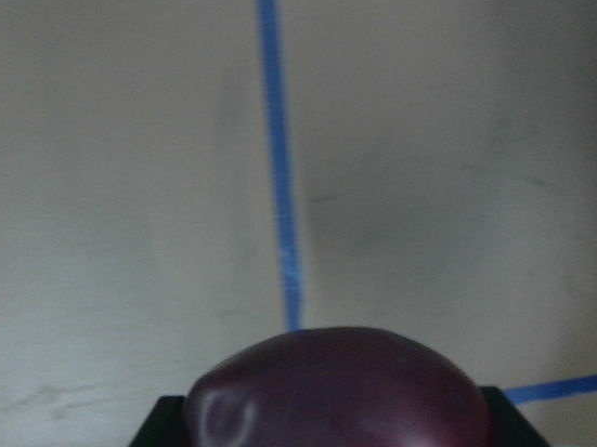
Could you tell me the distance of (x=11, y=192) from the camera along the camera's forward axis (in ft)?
0.773

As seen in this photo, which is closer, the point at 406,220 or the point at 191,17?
the point at 191,17

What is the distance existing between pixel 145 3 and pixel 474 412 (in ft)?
0.708

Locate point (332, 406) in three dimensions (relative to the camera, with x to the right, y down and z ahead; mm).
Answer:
(9, 48, 133)

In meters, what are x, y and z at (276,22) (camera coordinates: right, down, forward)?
(-0.010, -0.096, 0.238)

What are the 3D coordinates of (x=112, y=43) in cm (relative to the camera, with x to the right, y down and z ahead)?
(-8.7, -8.4, 23.2)

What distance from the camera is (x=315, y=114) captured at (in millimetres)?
245

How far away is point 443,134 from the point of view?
0.252 m

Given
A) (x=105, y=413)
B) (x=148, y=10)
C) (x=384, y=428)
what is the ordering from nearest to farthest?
(x=384, y=428) → (x=148, y=10) → (x=105, y=413)

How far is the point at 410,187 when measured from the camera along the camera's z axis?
0.254 m

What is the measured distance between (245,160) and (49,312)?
0.122 m

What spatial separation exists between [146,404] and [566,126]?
0.257m

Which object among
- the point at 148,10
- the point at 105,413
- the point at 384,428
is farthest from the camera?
the point at 105,413

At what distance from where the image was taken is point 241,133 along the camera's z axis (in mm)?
243

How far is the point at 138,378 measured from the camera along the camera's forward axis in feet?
0.829

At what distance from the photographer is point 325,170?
0.817ft

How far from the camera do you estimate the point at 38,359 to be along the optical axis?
24.7 cm

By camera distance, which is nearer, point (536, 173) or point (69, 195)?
point (69, 195)

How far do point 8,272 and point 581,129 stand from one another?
0.970ft

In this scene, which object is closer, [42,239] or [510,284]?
[42,239]

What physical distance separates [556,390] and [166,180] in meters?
0.236

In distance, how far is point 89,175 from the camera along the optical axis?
238 mm

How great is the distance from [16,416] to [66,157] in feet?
0.436
